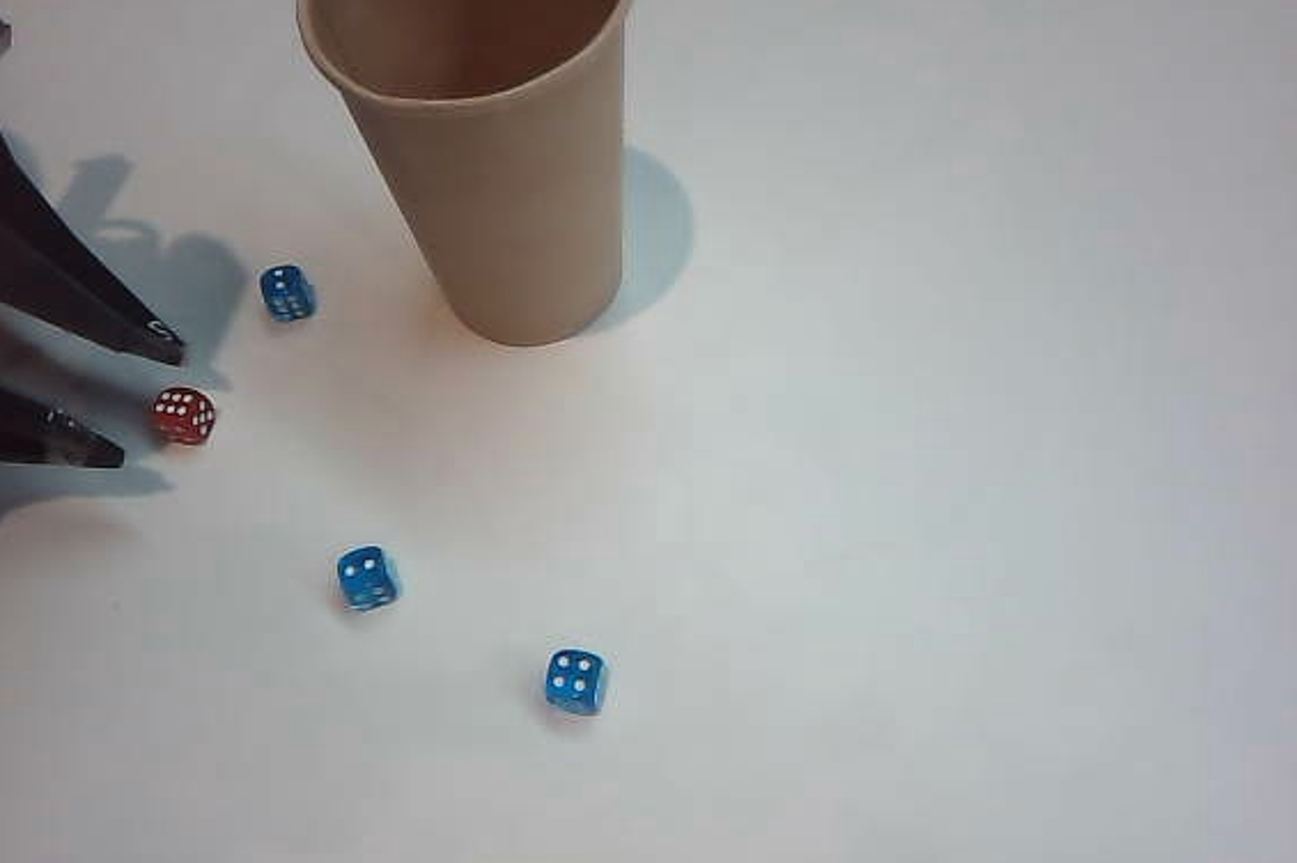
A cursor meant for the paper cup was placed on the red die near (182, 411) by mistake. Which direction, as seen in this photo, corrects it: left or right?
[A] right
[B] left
A
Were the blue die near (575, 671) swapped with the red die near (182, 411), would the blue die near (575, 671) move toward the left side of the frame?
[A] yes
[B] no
A
